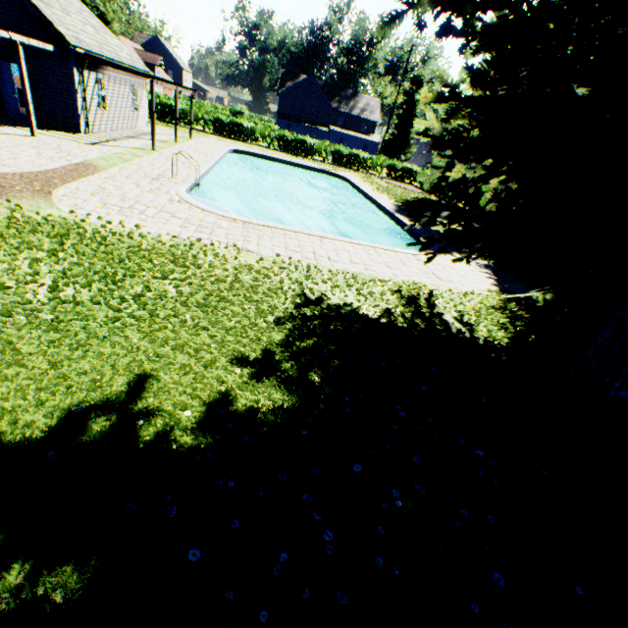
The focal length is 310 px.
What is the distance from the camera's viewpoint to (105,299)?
470cm

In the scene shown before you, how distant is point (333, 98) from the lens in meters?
63.4

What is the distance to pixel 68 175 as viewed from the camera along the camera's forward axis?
30.9ft

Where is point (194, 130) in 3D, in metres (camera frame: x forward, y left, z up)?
(30.91, 11.73, 18.11)

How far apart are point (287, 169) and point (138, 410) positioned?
1086 inches

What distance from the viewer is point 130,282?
5266 mm

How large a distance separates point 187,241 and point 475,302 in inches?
290

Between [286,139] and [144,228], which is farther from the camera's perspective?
[286,139]

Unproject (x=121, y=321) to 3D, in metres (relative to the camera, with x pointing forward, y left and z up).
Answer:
(4.32, 2.65, -0.10)

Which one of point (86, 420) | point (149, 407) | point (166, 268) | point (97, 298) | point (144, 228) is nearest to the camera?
point (86, 420)

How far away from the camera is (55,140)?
12812 mm

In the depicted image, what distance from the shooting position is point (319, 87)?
60.3 metres

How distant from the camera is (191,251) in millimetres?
6902

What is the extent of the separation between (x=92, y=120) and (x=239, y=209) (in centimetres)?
831

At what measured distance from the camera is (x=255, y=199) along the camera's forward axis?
79.8ft

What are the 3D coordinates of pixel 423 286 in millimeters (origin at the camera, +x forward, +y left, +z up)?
(8484, -2956, 756)

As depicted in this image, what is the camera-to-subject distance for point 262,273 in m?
6.70

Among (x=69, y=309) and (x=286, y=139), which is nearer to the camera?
(x=69, y=309)

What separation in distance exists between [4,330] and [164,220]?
5.12 meters

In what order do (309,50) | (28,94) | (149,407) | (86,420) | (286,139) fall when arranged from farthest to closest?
(309,50) → (286,139) → (28,94) → (149,407) → (86,420)

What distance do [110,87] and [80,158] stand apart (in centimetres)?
943

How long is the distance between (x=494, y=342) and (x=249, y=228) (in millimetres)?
6965

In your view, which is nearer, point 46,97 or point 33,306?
point 33,306
